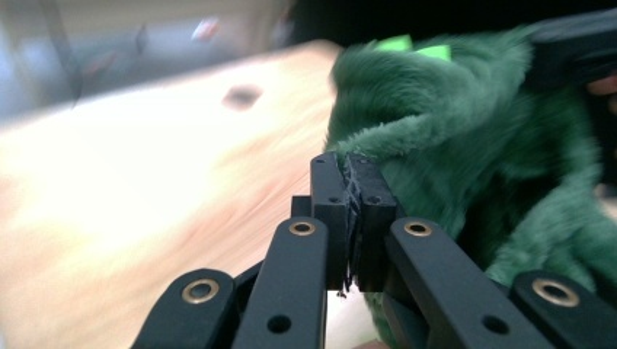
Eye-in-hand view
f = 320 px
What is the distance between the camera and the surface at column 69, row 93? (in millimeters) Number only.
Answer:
1500
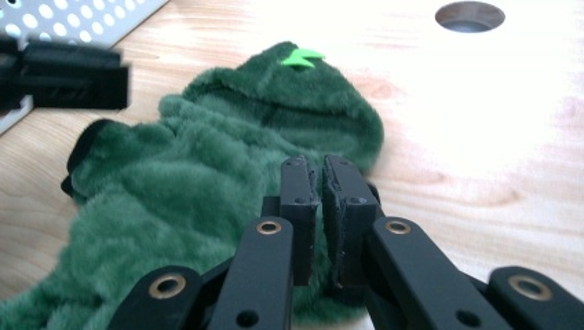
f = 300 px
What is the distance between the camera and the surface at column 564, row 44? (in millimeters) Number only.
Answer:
198
